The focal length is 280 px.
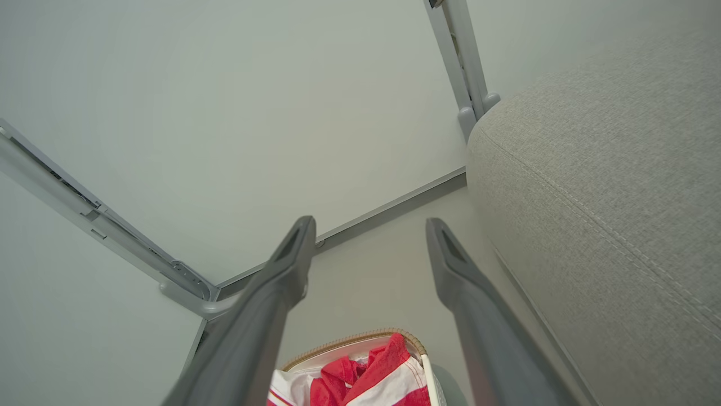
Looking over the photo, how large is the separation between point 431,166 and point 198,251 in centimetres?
76.1

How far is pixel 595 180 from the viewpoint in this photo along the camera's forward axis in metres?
0.246

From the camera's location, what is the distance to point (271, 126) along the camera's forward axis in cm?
67.8

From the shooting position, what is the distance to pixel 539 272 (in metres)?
0.314

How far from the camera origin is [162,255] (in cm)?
85.9

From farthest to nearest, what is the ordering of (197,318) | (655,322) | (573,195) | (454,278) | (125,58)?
(197,318) → (125,58) → (573,195) → (655,322) → (454,278)

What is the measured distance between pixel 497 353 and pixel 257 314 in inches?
2.29

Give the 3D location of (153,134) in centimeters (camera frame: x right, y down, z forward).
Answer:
(-50.2, -16.6, 66.2)

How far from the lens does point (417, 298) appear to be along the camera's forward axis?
64.0 centimetres

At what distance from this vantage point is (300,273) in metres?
0.089

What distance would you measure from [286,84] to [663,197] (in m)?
0.642

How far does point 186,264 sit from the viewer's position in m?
0.898

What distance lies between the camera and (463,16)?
23.00 inches

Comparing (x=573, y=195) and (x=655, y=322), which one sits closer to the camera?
(x=655, y=322)

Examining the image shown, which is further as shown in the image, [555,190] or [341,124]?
[341,124]

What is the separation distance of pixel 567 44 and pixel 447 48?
0.286 metres

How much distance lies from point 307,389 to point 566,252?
445 millimetres

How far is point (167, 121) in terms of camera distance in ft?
2.129

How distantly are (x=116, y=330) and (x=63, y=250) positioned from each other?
0.712 ft

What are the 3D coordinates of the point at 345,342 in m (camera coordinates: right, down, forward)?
(-0.024, 0.239, 0.473)

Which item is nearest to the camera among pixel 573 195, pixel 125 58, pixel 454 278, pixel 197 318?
pixel 454 278

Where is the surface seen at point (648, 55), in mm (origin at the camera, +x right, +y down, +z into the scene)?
(325, -166, 294)

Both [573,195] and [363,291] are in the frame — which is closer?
[573,195]
